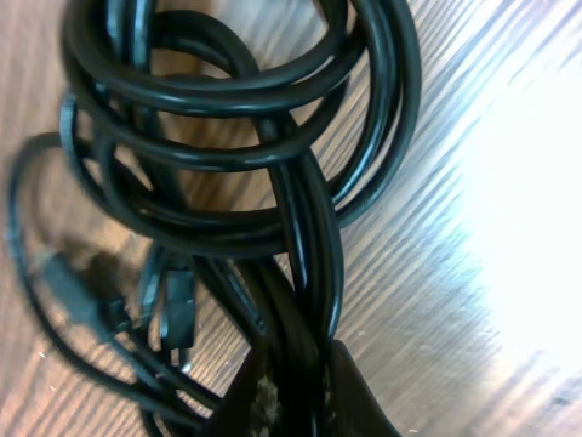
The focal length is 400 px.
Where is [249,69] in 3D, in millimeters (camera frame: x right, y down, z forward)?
(-10, -35, 93)

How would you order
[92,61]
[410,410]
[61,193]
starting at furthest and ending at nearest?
[410,410] → [61,193] → [92,61]

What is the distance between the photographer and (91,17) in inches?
3.44

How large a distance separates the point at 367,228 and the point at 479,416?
0.100 metres

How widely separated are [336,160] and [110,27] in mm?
68

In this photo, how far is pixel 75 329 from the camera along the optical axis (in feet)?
0.531

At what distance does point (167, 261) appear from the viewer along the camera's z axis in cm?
13.6

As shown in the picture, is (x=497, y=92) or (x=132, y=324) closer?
(x=497, y=92)

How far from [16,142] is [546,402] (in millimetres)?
217

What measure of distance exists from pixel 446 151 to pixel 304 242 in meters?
0.056

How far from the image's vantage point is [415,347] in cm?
14.8

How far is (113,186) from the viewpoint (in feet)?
0.349

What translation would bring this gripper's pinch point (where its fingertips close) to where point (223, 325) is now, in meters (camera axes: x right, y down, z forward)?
(-0.029, 0.008, 0.058)

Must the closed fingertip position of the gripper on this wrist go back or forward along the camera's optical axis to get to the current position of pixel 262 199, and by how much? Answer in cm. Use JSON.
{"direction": "forward", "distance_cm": 3.4}

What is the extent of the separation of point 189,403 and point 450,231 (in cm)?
11.6

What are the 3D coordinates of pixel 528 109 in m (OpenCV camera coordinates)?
(0.067, -0.031, 0.108)

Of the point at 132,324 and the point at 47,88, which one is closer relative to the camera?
the point at 47,88

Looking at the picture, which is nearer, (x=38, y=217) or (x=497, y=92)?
(x=497, y=92)

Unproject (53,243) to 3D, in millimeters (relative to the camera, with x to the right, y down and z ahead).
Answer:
(-86, 9, 146)

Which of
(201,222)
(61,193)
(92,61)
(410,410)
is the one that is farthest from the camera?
(410,410)

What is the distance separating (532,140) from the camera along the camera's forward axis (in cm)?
11.2

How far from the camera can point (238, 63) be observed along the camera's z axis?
0.094 m

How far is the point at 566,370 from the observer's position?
145 millimetres

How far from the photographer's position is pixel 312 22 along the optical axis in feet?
0.347

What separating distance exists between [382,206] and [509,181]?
0.129ft

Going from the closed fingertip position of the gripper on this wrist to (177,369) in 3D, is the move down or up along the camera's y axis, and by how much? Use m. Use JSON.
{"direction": "down", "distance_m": 0.022}

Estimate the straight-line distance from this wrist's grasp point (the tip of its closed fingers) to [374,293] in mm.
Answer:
52
